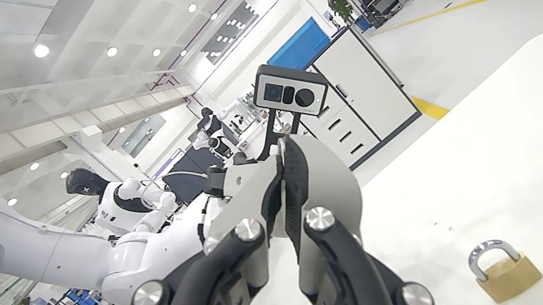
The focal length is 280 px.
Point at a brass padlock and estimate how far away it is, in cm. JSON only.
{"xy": [510, 277], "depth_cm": 21.9}
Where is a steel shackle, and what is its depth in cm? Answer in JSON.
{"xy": [487, 245], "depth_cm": 22.1}
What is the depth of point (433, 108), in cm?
214.1
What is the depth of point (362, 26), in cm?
568.7
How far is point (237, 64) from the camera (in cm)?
594.6
